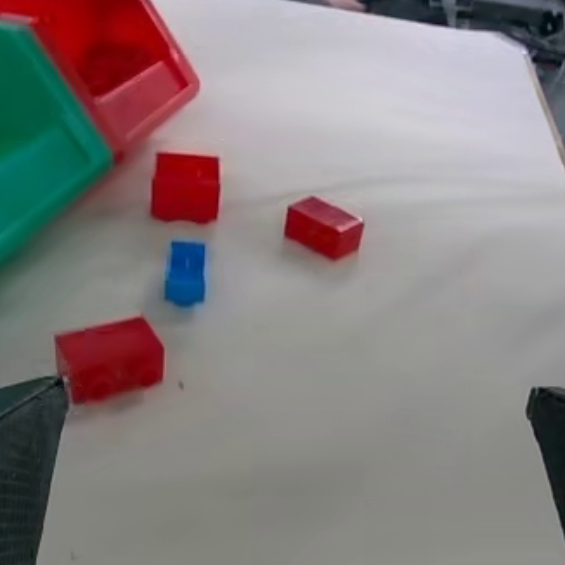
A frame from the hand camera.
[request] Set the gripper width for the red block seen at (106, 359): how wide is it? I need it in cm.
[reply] 2.3 cm
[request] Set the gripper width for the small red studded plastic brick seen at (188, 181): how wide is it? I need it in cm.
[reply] 3.0 cm
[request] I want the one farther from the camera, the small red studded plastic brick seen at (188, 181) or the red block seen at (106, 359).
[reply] the small red studded plastic brick
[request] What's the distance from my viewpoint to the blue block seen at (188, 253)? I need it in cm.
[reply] 28.0 cm
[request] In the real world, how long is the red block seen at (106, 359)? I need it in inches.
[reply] 1.4 in
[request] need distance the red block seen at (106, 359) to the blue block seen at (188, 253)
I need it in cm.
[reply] 7.7 cm
